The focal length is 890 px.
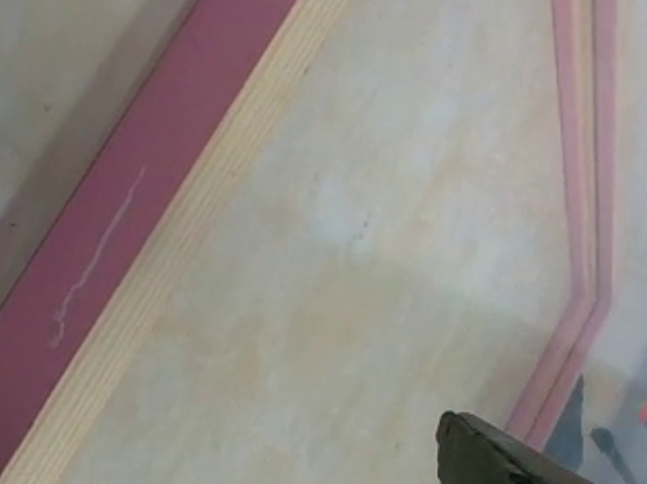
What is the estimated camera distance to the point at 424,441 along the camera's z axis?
408 mm

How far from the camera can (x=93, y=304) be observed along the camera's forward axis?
0.147 m

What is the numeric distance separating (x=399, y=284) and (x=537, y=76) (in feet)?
0.345

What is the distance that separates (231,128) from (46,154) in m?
0.033

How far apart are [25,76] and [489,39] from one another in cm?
19.9

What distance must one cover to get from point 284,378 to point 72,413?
12.0 centimetres

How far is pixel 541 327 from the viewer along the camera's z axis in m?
0.521

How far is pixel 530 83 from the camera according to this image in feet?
1.176

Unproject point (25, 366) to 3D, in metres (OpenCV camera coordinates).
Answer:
(-0.051, 0.021, 0.144)

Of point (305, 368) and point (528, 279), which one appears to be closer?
point (305, 368)

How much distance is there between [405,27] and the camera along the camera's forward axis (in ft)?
0.832

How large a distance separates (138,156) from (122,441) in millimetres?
75

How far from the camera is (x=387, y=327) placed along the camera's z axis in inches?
12.53

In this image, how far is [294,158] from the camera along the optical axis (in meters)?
0.225

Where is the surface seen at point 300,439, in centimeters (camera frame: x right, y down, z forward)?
(-0.8, 6.5, 28.7)

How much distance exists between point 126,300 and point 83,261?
11 millimetres

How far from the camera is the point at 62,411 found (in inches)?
5.67

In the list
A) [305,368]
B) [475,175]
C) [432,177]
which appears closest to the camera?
[305,368]

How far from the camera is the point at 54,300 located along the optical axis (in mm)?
149

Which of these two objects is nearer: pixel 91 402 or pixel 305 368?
pixel 91 402

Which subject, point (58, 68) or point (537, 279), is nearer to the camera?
point (58, 68)

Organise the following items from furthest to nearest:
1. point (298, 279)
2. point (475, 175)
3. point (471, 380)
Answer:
point (471, 380) > point (475, 175) > point (298, 279)

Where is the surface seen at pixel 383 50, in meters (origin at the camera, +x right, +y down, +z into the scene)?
(0.014, -0.050, 0.247)
